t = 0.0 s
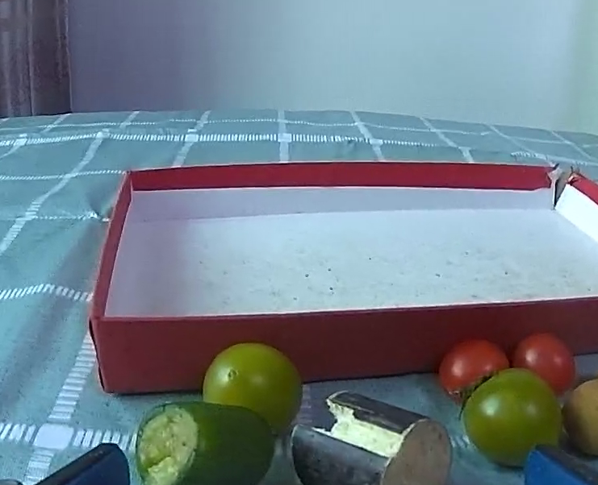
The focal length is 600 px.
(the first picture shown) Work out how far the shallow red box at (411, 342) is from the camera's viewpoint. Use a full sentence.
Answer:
Seen from the camera, the shallow red box at (411, 342) lies at a depth of 22.9 cm.
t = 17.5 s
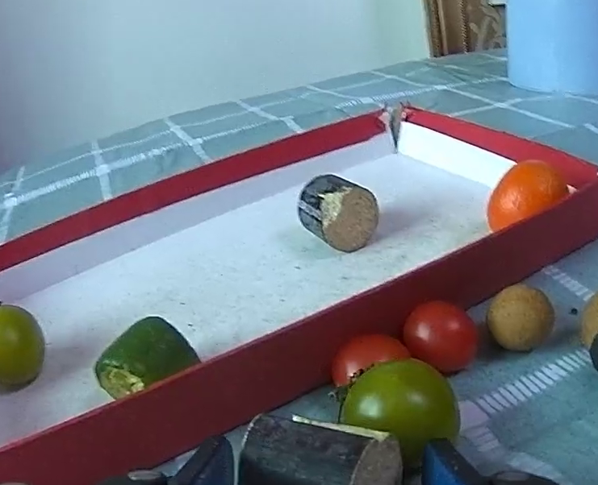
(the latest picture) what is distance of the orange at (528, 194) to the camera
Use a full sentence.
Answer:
The estimated depth of the orange at (528, 194) from the camera is 26.4 cm.
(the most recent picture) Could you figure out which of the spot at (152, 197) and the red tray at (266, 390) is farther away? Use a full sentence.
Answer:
From the camera's viewpoint, the farther of the spot at (152, 197) and the red tray at (266, 390) is the spot at (152, 197).
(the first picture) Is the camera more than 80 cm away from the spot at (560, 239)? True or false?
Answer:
False
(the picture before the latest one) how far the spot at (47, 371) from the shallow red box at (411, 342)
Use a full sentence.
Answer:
Measured point to point, the spot at (47, 371) and the shallow red box at (411, 342) are 14.9 cm apart.
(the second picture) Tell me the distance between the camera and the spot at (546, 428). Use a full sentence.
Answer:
The picture puts the spot at (546, 428) at a depth of 17.6 cm.
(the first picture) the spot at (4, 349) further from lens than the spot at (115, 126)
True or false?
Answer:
False
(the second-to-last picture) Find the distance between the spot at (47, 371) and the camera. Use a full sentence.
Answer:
The spot at (47, 371) has a depth from the camera of 23.0 cm.
